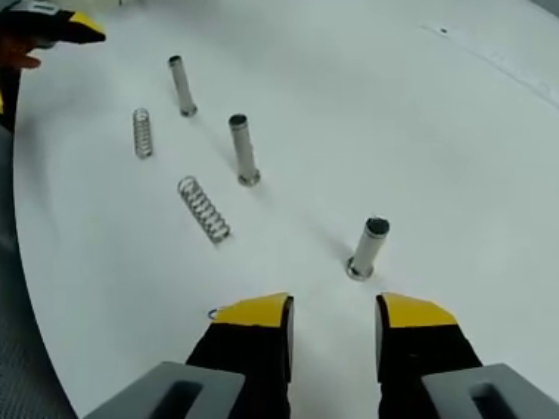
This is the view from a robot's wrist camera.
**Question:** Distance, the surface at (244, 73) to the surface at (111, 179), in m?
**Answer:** 0.173 metres

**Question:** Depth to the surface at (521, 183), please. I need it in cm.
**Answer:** 21.1 centimetres

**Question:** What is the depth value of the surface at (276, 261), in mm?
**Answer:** 194 millimetres

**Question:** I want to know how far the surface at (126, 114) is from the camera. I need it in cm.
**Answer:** 28.0 centimetres

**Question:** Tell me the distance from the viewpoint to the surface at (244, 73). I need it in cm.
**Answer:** 30.6 centimetres

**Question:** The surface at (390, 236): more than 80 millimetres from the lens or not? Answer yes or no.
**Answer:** yes

